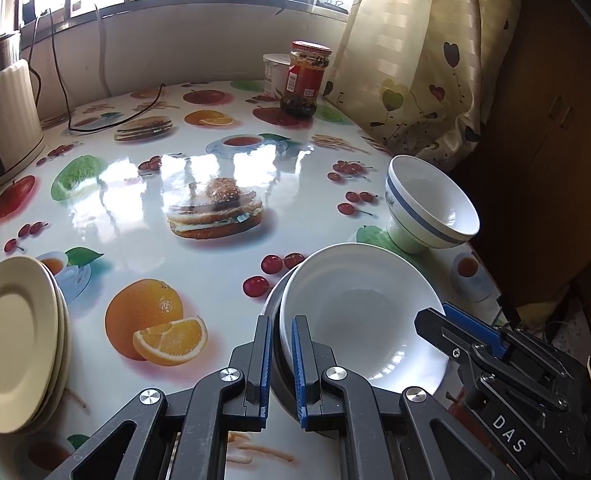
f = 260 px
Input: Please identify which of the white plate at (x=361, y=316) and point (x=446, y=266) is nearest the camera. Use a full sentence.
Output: Of the white plate at (x=361, y=316) and point (x=446, y=266), nearest the camera position is the white plate at (x=361, y=316).
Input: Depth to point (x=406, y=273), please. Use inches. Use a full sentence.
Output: Point (x=406, y=273) appears at a camera distance of 6.1 in.
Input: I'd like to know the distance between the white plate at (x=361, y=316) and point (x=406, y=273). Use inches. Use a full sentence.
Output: The segment joining the white plate at (x=361, y=316) and point (x=406, y=273) has a length of 1.6 in.
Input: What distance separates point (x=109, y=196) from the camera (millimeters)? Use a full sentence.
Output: The camera is separated from point (x=109, y=196) by 223 mm.
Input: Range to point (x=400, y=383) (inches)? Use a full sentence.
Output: Seen from the camera, point (x=400, y=383) lies at a depth of 5.1 in.
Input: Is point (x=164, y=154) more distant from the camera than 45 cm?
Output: no
